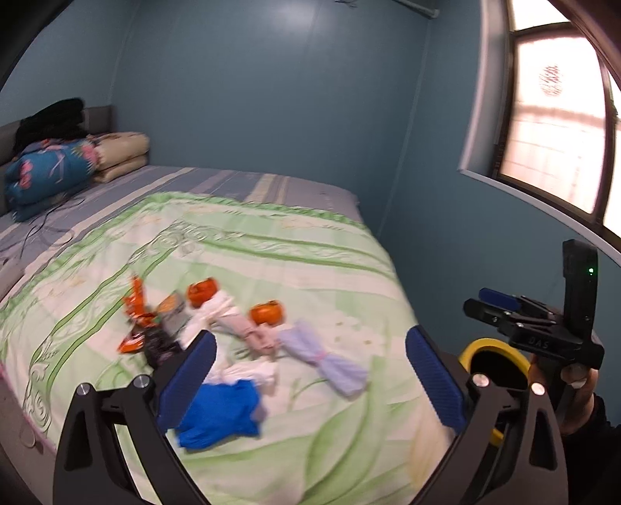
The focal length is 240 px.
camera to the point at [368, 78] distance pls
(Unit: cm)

Approx. 128.4 centimeters.

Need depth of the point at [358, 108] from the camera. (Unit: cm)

Approx. 141.3 centimeters.

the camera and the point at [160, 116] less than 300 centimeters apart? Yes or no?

Yes.

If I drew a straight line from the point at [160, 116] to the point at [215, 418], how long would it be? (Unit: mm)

Approx. 2158 millimeters.

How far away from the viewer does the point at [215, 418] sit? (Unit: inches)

Approx. 8.1 inches.

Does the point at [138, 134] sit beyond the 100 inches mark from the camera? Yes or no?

No.

